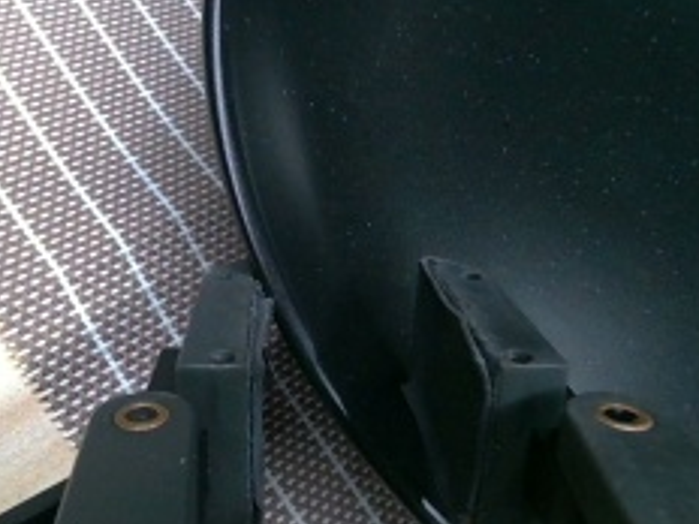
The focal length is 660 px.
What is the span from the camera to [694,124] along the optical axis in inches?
7.23

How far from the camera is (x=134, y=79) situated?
0.455ft

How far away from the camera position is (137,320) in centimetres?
11.6

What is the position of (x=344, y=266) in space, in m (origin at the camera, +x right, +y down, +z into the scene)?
(-0.001, 0.001, 0.114)

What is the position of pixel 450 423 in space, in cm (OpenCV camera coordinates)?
(1.3, 2.1, 8.8)

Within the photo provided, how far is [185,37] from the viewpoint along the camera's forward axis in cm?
15.1

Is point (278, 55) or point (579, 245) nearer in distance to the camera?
point (278, 55)

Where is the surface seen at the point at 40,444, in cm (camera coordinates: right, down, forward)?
(-5.0, 2.9, 10.0)

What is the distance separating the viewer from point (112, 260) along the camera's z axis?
0.119m

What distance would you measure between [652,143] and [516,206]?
0.052 meters

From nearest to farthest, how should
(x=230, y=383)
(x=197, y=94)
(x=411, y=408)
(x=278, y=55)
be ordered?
1. (x=230, y=383)
2. (x=411, y=408)
3. (x=278, y=55)
4. (x=197, y=94)

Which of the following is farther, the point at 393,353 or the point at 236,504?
the point at 393,353

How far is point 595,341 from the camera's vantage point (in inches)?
5.51

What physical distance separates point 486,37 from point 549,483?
0.121 m

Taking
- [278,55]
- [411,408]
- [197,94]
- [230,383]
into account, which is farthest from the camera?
[197,94]

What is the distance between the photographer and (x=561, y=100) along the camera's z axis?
6.70 inches

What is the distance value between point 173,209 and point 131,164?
0.013 metres

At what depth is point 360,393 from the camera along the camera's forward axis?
9.7 centimetres

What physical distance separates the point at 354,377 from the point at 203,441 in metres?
0.033

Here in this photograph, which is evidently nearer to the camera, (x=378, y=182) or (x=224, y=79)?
(x=224, y=79)

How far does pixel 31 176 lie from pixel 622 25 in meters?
0.155

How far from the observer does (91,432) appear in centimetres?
6.4

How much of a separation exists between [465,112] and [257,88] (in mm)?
57
